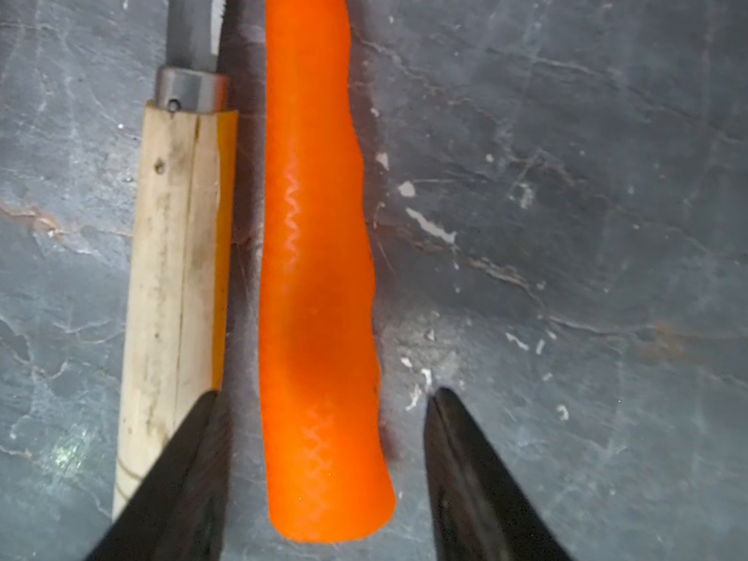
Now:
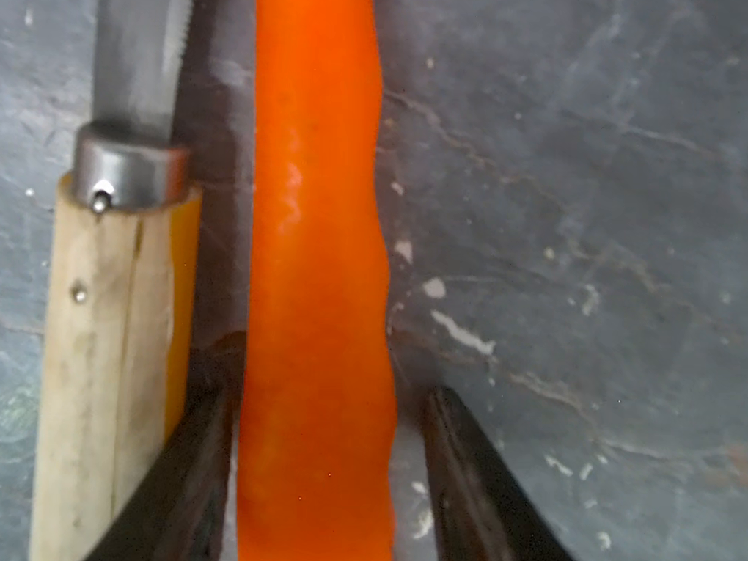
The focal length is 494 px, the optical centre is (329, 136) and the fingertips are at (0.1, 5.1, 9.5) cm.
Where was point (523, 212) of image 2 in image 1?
[467, 126]
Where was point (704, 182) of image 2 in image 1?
[600, 97]
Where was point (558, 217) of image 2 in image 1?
[493, 129]
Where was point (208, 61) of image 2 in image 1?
[241, 27]
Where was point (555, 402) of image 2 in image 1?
[508, 284]
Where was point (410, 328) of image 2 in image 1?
[390, 223]
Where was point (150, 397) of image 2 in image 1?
[205, 246]
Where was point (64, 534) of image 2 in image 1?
[148, 345]
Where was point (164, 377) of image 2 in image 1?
[214, 234]
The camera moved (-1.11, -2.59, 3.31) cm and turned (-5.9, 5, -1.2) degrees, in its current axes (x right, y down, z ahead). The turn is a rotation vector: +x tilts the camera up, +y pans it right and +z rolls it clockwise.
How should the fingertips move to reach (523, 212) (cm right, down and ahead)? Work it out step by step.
Same point in image 1: (467, 126)
Lens distortion: small
Corrected for the turn = (467, 126) rotated by (5.9, -5, 1.2) degrees = (423, 78)
Parallax in y = 78 - 212 = -134 px
Pixels from centre = 78 - 136 = -58 px
Depth = (focal length · move down - pixels from centre · move ahead) / parallax = (494 · (-2.59) - (-58) · 3.31) / (-134) = (-1279.46 - (-191.98)) / (-134) = -1087.48 / (-134) = 8.1 cm
Right of the camera = (x - centre x) · depth / focal length = (523 - 329) · 8.1 / 494 = 3.2 cm
Down from the camera = (y - centre y) · depth / focal length = (212 - 136) · 8.1 / 494 = 1.2 cm
From the fingertips = (right, down, depth) - fingertips = (3.2, 1.2, 8.1) - (0.1, 5.1, 9.5) = (3.1, -3.9, -1.4) cm
If I closed now, would that point be between the fingertips? no
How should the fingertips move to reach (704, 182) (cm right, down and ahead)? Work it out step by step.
Same point in image 1: (600, 97)
Lens distortion: small
Corrected for the turn = (600, 97) rotated by (5.9, -5, 1.2) degrees = (551, 53)
Parallax in x = 551 - 704 = -153 px
Pixels from centre = 551 - 329 = 222 px
Depth = (focal length · move right - pixels from centre · move ahead) / parallax = (494 · (-1.11) - 222 · 3.31) / (-153) = (-548.34 - 734.82) / (-153) = -1283.16 / (-153) = 8.4 cm
Right of the camera = (x - centre x) · depth / focal length = (704 - 329) · 8.4 / 494 = 6.4 cm
Down from the camera = (y - centre y) · depth / focal length = (182 - 136) · 8.4 / 494 = 0.8 cm
From the fingertips = (right, down, depth) - fingertips = (6.4, 0.8, 8.4) - (0.1, 5.1, 9.5) = (6.3, -4.3, -1.1) cm
If I closed now, would that point be between the fingertips? no
